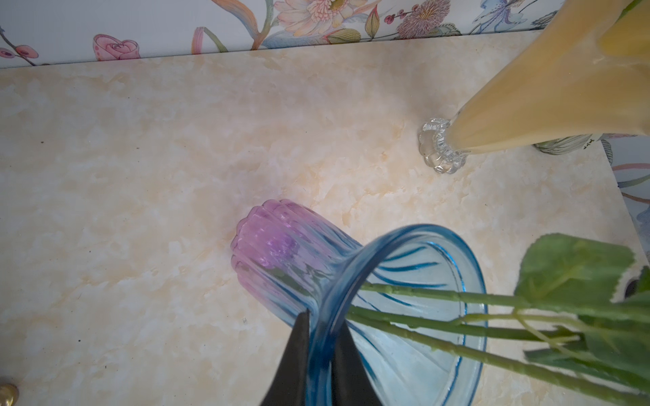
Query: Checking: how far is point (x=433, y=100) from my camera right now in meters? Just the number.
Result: 0.397
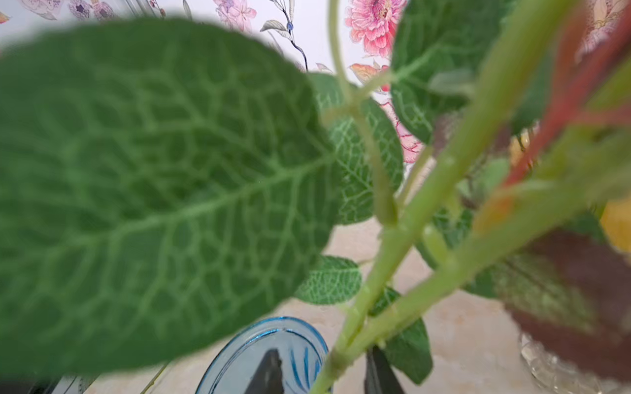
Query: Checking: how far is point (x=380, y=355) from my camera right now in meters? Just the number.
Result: 0.092
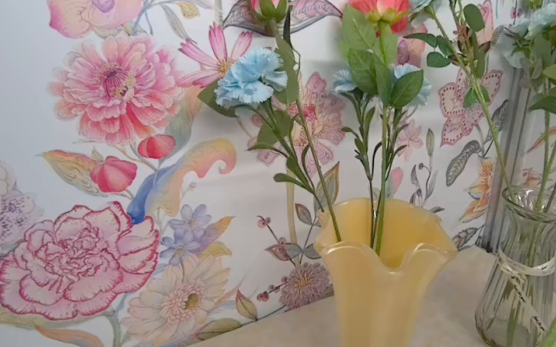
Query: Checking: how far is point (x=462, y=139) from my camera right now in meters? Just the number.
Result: 0.708
